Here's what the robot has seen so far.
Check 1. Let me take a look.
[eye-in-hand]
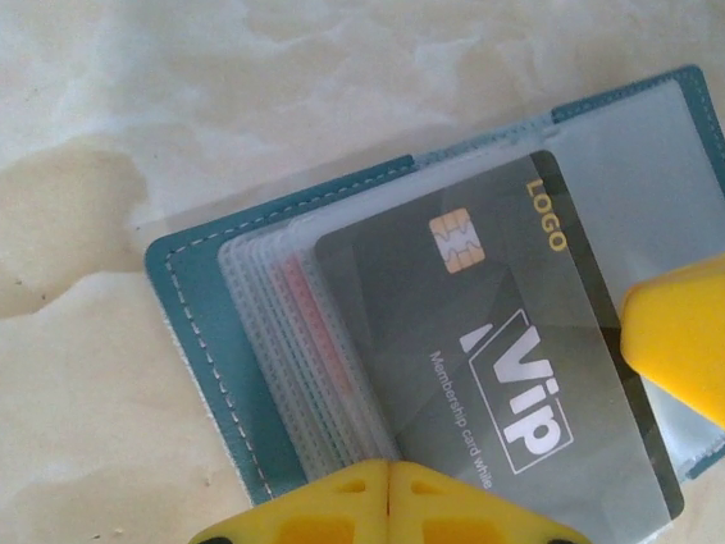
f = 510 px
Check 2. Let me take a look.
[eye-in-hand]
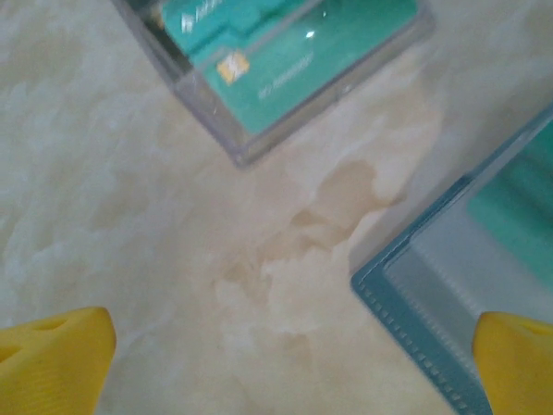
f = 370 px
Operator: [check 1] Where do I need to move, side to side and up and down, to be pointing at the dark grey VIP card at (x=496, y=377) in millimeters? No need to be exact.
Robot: right: 21 millimeters and up: 16 millimeters
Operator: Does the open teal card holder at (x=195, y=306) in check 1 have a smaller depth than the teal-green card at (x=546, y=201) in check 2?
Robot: yes
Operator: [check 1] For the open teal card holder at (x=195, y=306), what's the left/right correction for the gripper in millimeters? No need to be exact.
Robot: left: 37 millimeters
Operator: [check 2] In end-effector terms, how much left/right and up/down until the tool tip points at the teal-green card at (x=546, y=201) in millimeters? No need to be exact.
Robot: right: 83 millimeters and up: 19 millimeters
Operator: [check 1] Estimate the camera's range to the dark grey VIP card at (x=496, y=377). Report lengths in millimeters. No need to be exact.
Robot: 99 millimeters
